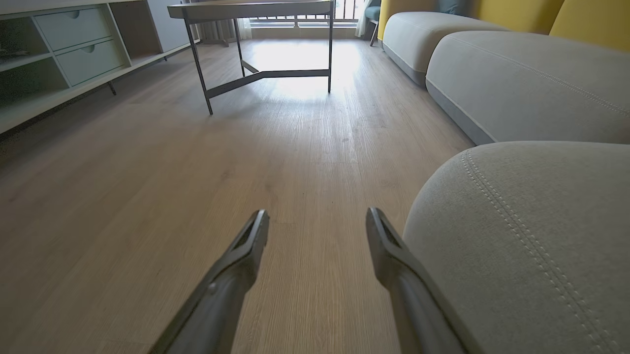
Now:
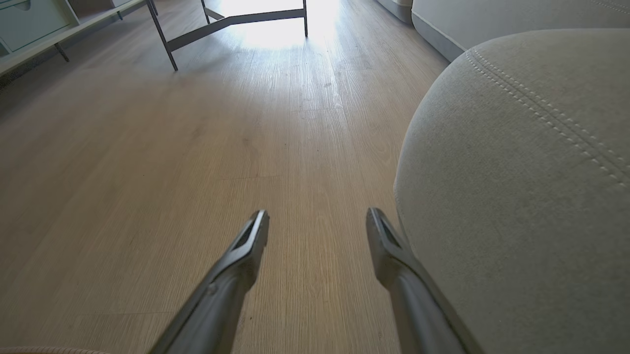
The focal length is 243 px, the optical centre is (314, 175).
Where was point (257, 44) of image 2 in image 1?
[284, 96]
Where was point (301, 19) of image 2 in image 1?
[326, 78]
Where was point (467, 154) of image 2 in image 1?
[458, 244]
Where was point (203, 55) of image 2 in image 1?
[236, 102]
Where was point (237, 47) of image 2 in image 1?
[267, 97]
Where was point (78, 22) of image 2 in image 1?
[130, 64]
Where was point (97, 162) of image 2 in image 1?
[133, 194]
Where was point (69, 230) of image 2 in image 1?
[102, 256]
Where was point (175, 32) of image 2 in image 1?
[213, 77]
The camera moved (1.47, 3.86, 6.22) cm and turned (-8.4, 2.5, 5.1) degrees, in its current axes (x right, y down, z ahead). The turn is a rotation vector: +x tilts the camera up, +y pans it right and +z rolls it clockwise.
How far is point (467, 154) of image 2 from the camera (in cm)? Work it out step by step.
Same point in image 1: (458, 244)
Lens distortion: small
Corrected for the turn = (458, 244) rotated by (8.4, -2.5, -5.1) degrees = (444, 194)
Disparity in y = 194 − 154 = 40 px
Pixels from centre = 194 − 175 = 19 px
Depth = (focal length × move down − pixels from centre × move ahead) / disparity = (243 × 3.86 − 19 × 6.22) / 40 = (937.98 − 118.18) / 40 = 819.8 / 40 = 20.5 cm
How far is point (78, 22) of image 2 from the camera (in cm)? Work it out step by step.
Same point in image 1: (130, 64)
Lens distortion: too large to triangulate
Estimated depth ≈ 116.6 cm
